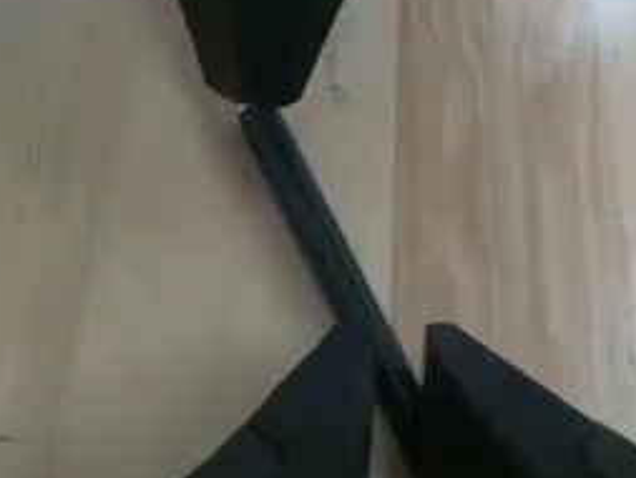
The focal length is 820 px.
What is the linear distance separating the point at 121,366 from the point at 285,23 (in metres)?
0.048

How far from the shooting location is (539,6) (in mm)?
170

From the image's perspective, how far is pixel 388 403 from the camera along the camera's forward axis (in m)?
0.117

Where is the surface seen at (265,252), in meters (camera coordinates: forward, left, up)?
(0.121, 0.008, -0.002)

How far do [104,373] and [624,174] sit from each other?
0.346 feet

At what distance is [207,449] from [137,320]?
0.76 inches

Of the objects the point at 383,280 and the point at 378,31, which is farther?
the point at 378,31

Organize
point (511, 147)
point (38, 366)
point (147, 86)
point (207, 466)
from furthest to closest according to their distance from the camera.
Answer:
point (511, 147), point (147, 86), point (38, 366), point (207, 466)

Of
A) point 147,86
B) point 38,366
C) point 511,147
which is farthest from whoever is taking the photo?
point 511,147

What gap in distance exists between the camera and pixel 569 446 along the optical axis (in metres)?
0.071

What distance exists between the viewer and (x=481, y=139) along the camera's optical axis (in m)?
0.147

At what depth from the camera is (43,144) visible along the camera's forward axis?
0.380 ft

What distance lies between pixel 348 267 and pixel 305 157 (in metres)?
0.020

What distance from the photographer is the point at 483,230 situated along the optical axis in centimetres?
13.8

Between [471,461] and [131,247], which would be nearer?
[471,461]

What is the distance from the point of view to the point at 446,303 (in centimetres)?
12.9

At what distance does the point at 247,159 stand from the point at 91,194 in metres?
0.025

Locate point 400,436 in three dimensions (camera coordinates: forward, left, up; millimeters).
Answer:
(115, -12, -28)

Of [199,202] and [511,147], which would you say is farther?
[511,147]

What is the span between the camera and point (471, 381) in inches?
3.39

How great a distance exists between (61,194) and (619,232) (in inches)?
3.88

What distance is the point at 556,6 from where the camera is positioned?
172mm

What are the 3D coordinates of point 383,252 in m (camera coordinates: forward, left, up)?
(0.129, -0.010, -0.002)
